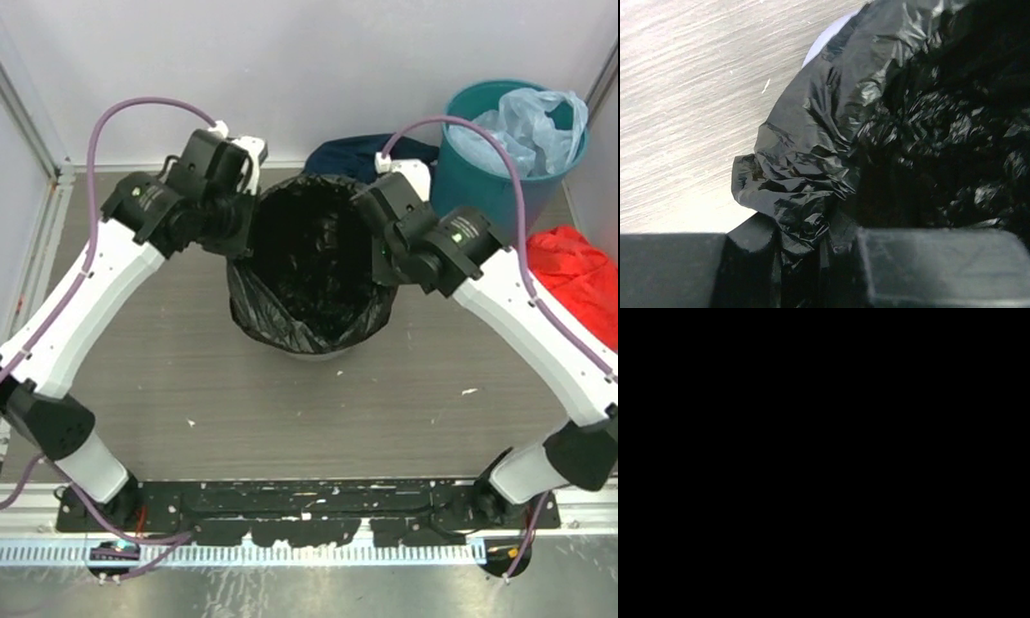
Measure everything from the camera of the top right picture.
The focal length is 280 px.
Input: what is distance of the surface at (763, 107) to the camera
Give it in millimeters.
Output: 416 mm
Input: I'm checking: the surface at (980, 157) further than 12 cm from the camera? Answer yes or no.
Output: yes
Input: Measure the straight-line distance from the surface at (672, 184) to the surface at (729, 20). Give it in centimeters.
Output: 26.2 cm
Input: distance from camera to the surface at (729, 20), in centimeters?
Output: 39.9 cm
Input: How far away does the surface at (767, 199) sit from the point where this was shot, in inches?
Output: 3.8 in
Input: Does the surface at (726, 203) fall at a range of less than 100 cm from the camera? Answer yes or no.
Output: yes
